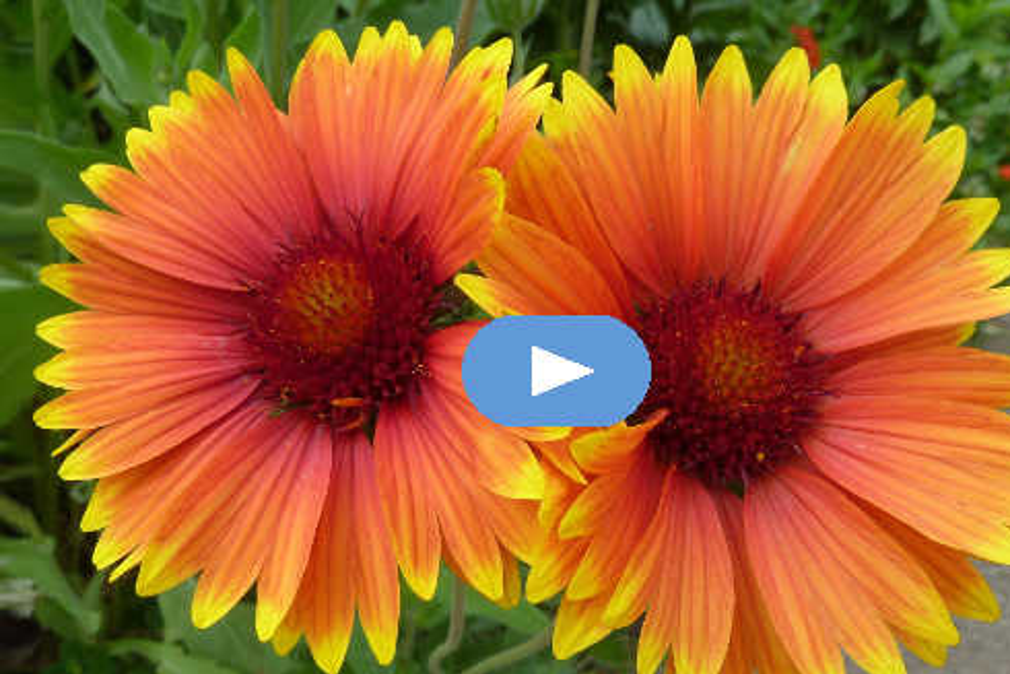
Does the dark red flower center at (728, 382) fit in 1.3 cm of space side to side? no
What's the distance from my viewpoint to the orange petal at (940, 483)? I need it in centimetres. 14.9 cm
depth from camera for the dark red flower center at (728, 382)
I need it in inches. 6.5 in
